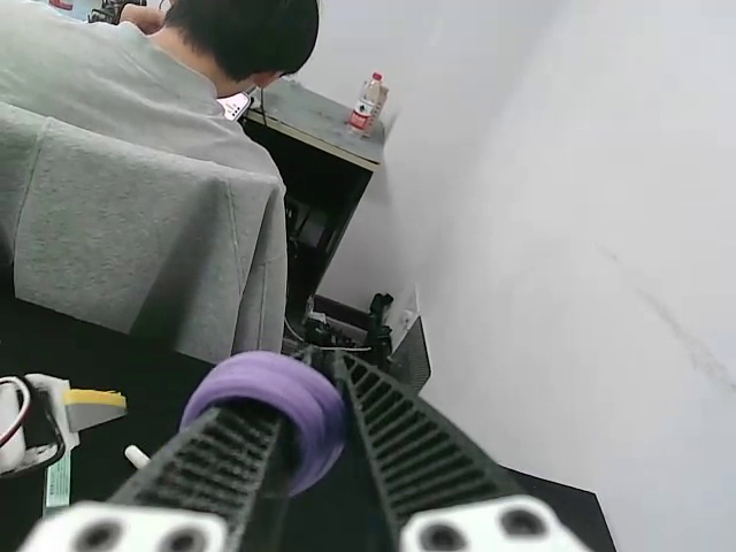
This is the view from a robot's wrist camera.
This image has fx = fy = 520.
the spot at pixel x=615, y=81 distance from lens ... 1.03 m.
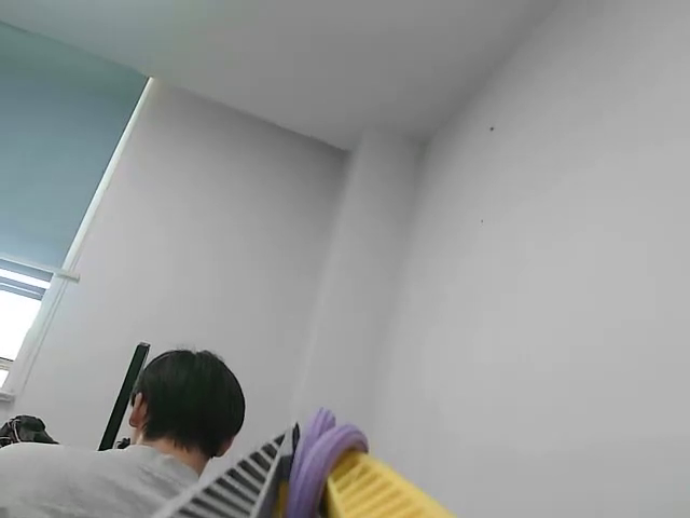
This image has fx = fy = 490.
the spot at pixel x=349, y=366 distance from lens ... 1.95 m.
